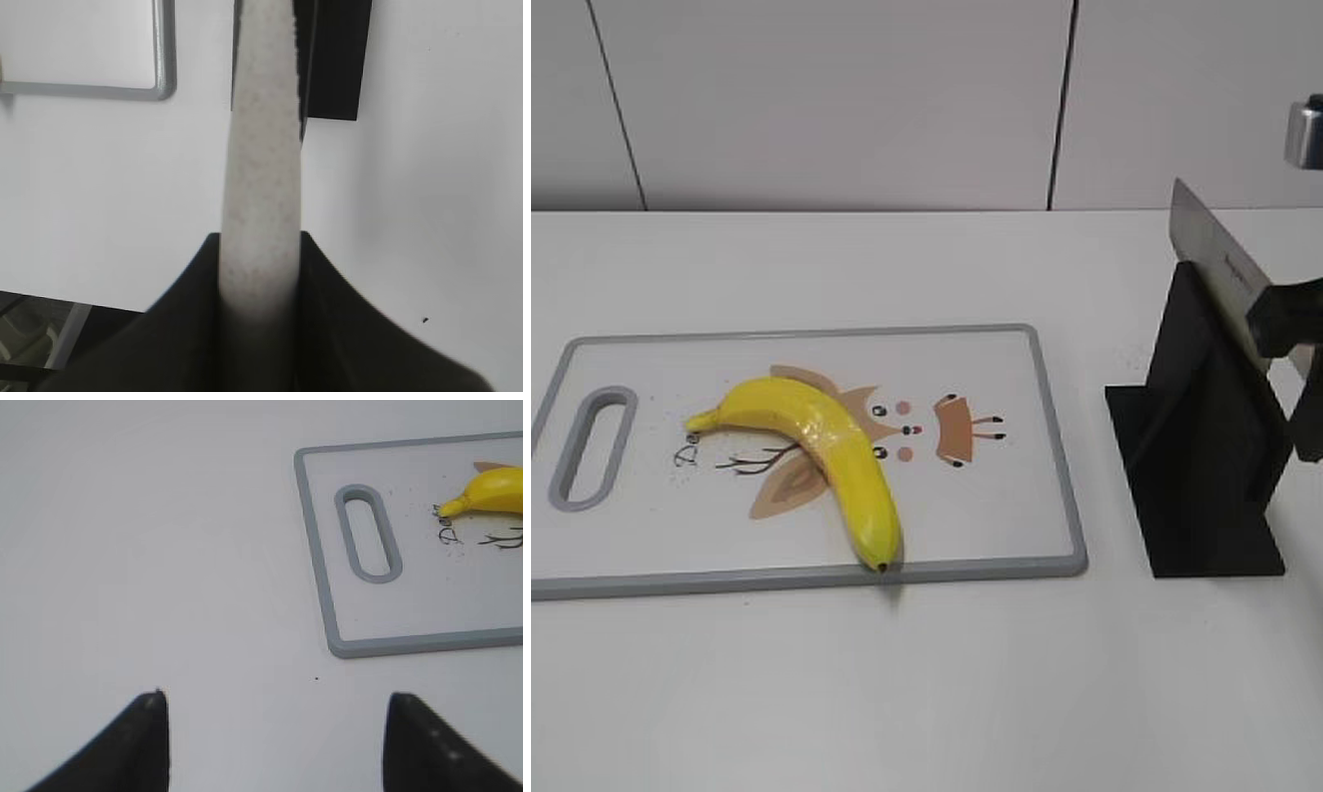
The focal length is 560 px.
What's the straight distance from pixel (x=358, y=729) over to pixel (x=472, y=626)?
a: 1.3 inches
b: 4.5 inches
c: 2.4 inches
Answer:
b: 4.5 inches
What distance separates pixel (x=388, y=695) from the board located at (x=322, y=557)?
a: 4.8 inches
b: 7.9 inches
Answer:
a: 4.8 inches
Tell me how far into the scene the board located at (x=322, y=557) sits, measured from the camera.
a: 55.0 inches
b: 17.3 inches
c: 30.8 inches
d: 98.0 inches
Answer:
b: 17.3 inches
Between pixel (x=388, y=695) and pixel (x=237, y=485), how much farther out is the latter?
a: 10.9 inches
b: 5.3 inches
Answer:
b: 5.3 inches
